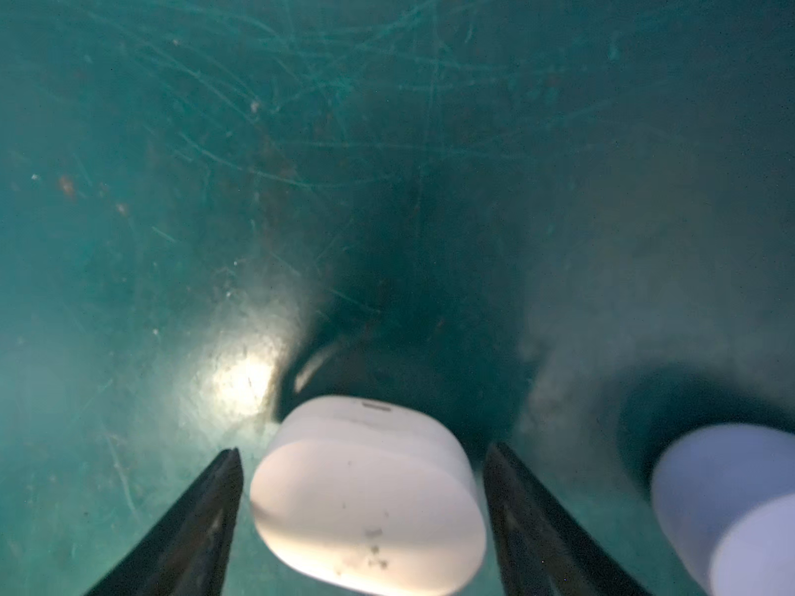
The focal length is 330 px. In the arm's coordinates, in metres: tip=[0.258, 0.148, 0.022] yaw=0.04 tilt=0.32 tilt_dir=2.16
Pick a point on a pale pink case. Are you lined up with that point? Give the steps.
Pale pink case: at (368, 495)
Where the gripper would land: (349, 462)
Offset right in the image: about 0.006 m
Offset up in the image: about 0.003 m
Image right, in the arm's axes = (cos(yaw), sin(yaw)) = (cos(0.04), sin(0.04)) = (0.999, 0.040)
Image up, in the arm's axes = (-sin(yaw), cos(yaw)) = (-0.040, 0.999)
Move = offset right * image right + offset up * image up = 0.006 * (0.999, 0.040) + 0.003 * (-0.040, 0.999) = (0.006, 0.003) m
Goal = tip + move = (0.258, 0.148) + (0.006, 0.003) = (0.264, 0.151) m
Distance to move = sqrt(0.006^2 + 0.003^2) = 0.007 m
Lined up (within 0.02 m)? 0.007 < 0.02, so yes
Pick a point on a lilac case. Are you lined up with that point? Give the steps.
Lilac case: at (745, 511)
Where the gripper would land: (349, 462)
Offset right in the image: about 0.084 m
Offset up in the image: about 0.009 m (measured parallel to the ground, though from here the point appears below the landing spot)
Image right, in the arm's axes = (cos(yaw), sin(yaw)) = (cos(0.04), sin(0.04)) = (0.999, 0.040)
Image up, in the arm's axes = (-sin(yaw), cos(yaw)) = (-0.040, 0.999)
Move = offset right * image right + offset up * image up = 0.084 * (0.999, 0.040) + 0.009 * (-0.040, 0.999) = (0.084, 0.012) m
Goal = tip + move = (0.258, 0.148) + (0.084, 0.012) = (0.342, 0.160) m
Distance to move = sqrt(0.084^2 + 0.012^2) = 0.085 m
Lined up (within 0.02 m)? 0.085 >= 0.02, so no
